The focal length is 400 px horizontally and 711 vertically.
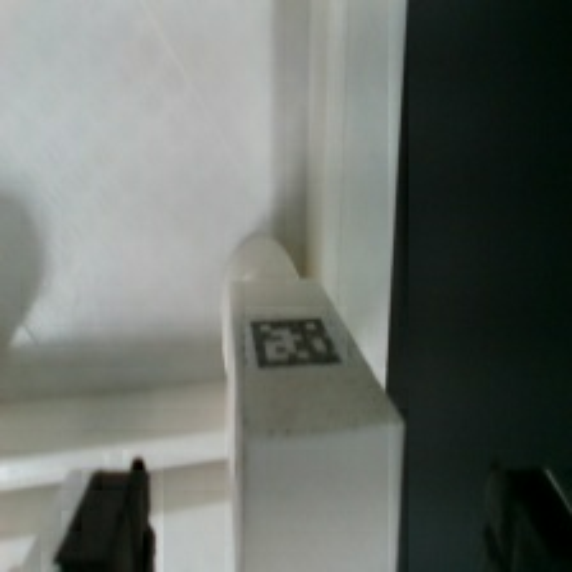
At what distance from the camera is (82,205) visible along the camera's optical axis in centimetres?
15.4

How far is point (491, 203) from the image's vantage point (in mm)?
189

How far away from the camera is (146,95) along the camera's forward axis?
15.2 cm

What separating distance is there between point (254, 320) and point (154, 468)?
0.205 ft

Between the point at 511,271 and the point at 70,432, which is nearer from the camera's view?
the point at 70,432

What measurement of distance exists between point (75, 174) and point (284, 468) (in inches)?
4.64

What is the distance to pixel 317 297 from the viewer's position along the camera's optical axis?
0.129 m

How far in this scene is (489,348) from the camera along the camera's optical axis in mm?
202

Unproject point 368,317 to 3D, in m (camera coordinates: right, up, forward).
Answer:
(0.031, -0.008, 0.156)

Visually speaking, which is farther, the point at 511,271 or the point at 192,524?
the point at 511,271

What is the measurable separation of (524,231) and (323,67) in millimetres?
116

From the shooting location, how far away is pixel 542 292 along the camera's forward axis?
0.203 m

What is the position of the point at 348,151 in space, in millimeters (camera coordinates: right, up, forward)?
(21, 26, 144)

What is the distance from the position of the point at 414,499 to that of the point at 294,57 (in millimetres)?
138

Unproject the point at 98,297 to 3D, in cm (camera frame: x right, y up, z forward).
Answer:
(-7.6, -0.4, 16.1)

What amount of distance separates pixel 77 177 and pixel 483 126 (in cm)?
17.0

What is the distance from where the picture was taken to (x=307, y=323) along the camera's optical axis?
11.5 cm

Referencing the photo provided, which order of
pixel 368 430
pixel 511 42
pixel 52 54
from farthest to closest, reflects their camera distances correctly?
pixel 511 42, pixel 52 54, pixel 368 430

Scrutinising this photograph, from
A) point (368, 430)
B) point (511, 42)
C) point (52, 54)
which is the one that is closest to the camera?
point (368, 430)

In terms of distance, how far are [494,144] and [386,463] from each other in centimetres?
13.9

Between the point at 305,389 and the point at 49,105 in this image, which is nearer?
the point at 305,389

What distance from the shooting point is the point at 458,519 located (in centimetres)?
21.6

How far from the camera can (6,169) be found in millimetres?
147
